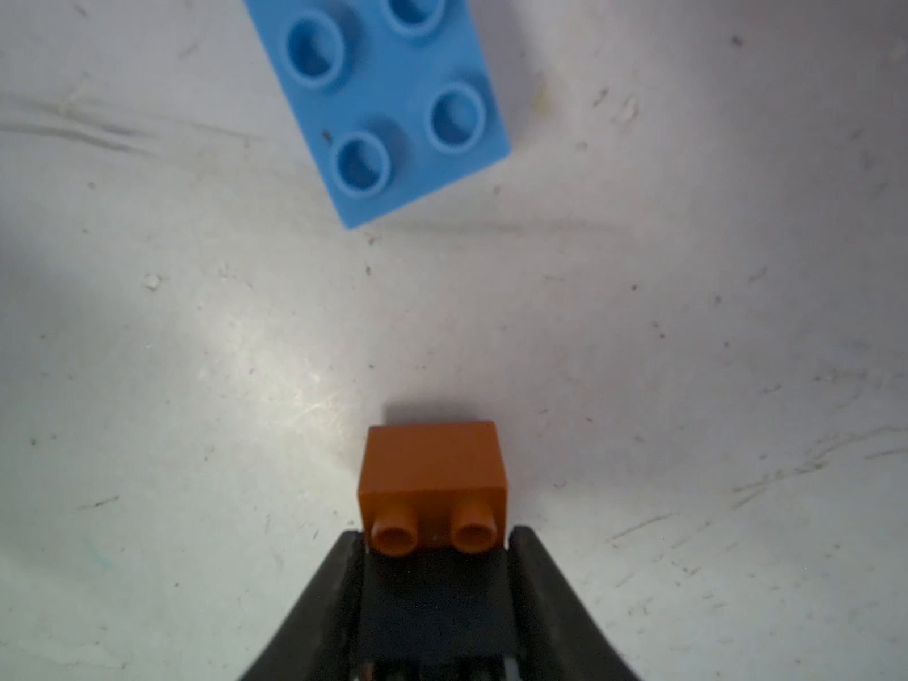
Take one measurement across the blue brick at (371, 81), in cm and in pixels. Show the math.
Real span ~ 3.1 cm
Edges: (294, 116), (476, 35)
Span in pixels = sqrt((476 - 294)**2 + (116 - 35)**2) = 199 px
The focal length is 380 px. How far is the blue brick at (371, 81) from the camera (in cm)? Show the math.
Distance from the camera = focal length * real span / span in pixels = 380 * 3.1 / 199 = 5.9 cm
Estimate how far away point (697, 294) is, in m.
0.09
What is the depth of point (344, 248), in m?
0.09
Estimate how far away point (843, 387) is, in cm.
9.9
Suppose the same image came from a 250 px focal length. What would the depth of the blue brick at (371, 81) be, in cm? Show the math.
Distance from the camera = focal length * real span / span in pixels = 250 * 3.1 / 199 = 3.9 cm
